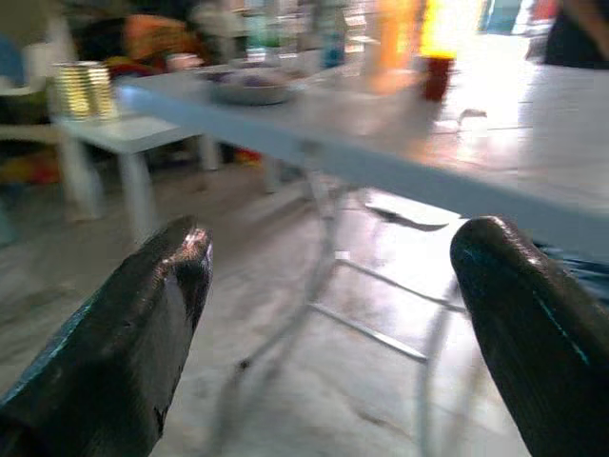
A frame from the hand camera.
Depth estimate for the long white bench at 400,143, please. (in centimetres) Leave out the unit.

44.2

Say whether the point at 201,398 is located less than 160 cm from the camera that shot this.

yes

How far off is the long white bench at 400,143 from the point at 201,398, in centimetres? Leave out the unit.

82.0

Does the point at 241,393 fall at a range of less than 230 cm from the camera?

yes

Could you tell me how far apart the point at 516,128 and the point at 374,439 really are, in centimetres? Leave out the unit.

73.5

The point at 463,35 and the point at 241,393: distance, in centimetres? Leave out the unit.

89.7

From where this photo was taken, how far away is the point at 463,35, in centimetres? Leave out the unit.

55.7

